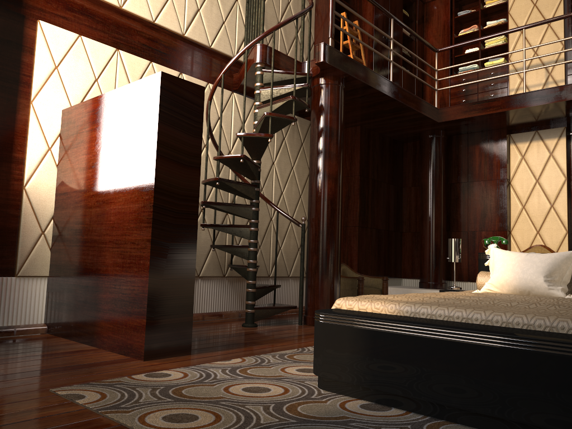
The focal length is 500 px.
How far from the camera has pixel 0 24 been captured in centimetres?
327

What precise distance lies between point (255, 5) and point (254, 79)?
0.70 metres

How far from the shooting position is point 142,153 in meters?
2.76

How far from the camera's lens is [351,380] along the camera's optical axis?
1.96 metres

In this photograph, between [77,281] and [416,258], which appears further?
[416,258]

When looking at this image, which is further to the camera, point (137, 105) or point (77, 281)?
point (77, 281)

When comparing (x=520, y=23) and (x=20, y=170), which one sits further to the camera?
(x=520, y=23)

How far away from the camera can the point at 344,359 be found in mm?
1987

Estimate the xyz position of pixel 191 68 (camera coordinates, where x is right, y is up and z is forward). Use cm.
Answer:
(-86, 133, 452)

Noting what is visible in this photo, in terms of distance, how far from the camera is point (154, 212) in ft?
8.67

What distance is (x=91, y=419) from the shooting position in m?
1.63

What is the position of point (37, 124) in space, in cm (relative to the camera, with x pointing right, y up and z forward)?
(-170, 62, 339)

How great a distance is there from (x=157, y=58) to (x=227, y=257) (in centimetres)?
186

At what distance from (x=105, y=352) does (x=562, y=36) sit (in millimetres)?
5759

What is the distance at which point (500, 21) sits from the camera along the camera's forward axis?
6252 mm

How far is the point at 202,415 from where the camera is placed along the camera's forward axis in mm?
1680

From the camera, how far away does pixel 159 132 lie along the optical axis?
269cm

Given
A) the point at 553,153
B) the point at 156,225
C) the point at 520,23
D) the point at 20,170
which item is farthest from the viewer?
the point at 520,23

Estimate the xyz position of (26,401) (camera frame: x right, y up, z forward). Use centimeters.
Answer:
(-94, -68, 180)

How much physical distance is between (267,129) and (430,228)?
2.85 meters

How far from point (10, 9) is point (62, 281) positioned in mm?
1884

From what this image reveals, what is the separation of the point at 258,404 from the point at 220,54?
3665 mm

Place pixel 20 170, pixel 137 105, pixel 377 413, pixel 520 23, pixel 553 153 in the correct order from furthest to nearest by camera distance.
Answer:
pixel 520 23 > pixel 553 153 > pixel 20 170 > pixel 137 105 > pixel 377 413
